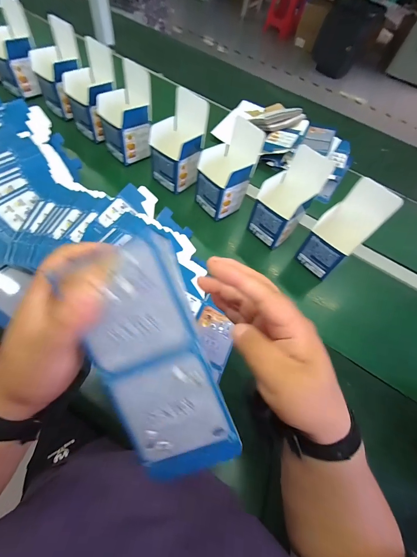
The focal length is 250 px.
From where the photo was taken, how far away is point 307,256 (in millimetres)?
529

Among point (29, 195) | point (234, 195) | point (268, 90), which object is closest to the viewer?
point (29, 195)

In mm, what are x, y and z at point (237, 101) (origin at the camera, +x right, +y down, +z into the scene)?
(98, -595, 850)

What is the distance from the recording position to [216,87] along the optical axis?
800 millimetres

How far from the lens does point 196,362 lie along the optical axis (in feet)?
0.61

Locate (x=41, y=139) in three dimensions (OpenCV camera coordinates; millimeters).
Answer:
(-339, -281, 513)

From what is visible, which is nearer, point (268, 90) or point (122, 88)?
point (122, 88)

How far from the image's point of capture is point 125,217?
17.94 inches

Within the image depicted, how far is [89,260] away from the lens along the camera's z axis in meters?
0.18

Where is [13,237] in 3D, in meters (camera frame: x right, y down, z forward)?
(-0.315, -0.066, 0.407)

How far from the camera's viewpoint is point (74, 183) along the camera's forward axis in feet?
1.51

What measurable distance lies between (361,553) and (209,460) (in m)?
0.17

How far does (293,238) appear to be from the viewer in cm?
60.5

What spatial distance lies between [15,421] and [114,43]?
1.23 meters

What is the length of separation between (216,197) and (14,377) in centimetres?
45.7

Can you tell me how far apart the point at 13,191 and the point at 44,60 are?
1.513ft

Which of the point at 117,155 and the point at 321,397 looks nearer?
the point at 321,397

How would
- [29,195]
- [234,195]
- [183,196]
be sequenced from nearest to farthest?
[29,195] < [234,195] < [183,196]

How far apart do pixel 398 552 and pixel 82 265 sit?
39.4cm

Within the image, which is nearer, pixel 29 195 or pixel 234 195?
pixel 29 195

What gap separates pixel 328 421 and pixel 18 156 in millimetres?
580

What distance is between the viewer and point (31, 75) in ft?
2.27

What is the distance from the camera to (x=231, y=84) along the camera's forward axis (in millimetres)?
810
